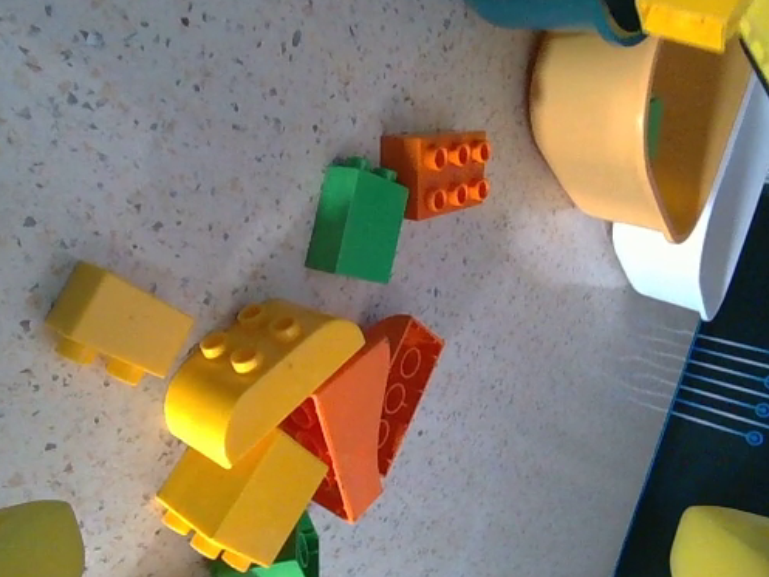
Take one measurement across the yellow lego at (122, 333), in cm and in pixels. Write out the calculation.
True size: about 3.4 cm
Opposite edges: (59, 298), (174, 362)
Size in the image = sqrt((174 - 59)^2 + (362 - 298)^2) = 132 px
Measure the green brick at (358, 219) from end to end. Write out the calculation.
True size: about 3.9 cm
Opposite edges: (346, 276), (370, 169)
Size in the image = sqrt((370 - 346)^2 + (276 - 169)^2) = 110 px
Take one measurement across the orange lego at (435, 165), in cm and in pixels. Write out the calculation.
True size: about 3.1 cm
Opposite edges: (434, 133), (437, 214)
Size in the image = sqrt((437 - 434)^2 + (214 - 133)^2) = 81 px
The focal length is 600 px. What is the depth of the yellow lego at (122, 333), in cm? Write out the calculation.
Distance = focal length * true size / size in the image = 600 * 3.4 / 132 = 15.5 cm
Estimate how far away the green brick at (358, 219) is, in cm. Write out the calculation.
Distance = focal length * true size / size in the image = 600 * 3.9 / 110 = 21.3 cm
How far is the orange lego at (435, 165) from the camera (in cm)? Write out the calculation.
Distance = focal length * true size / size in the image = 600 * 3.1 / 81 = 23.0 cm
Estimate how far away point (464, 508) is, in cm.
37.0
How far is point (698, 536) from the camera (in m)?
0.086
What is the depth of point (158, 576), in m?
0.203
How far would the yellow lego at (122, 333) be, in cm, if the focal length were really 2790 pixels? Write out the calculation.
Distance = focal length * true size / size in the image = 2790 * 3.4 / 132 = 71.9 cm
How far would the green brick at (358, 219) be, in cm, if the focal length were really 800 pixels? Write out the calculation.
Distance = focal length * true size / size in the image = 800 * 3.9 / 110 = 28.4 cm
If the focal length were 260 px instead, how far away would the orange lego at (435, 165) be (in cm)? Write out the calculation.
Distance = focal length * true size / size in the image = 260 * 3.1 / 81 = 10.0 cm
